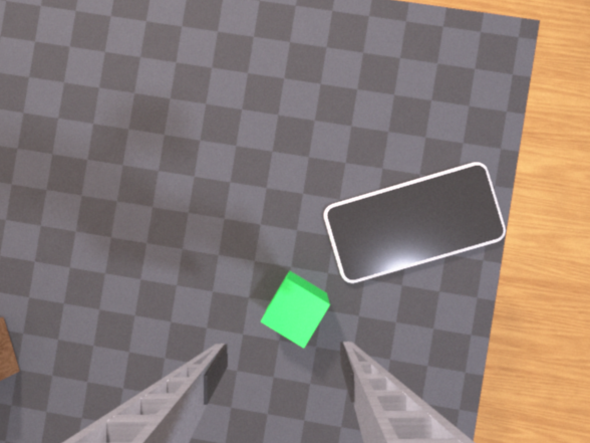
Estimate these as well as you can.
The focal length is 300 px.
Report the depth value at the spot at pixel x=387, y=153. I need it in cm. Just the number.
26.3
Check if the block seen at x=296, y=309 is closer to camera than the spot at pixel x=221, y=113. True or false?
True.
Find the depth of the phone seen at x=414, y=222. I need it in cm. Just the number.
25.3
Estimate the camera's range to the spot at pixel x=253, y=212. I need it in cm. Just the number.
26.8
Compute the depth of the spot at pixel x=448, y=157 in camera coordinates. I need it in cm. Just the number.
26.1
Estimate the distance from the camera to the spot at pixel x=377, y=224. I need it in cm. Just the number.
25.5
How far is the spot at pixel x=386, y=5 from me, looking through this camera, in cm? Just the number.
26.5
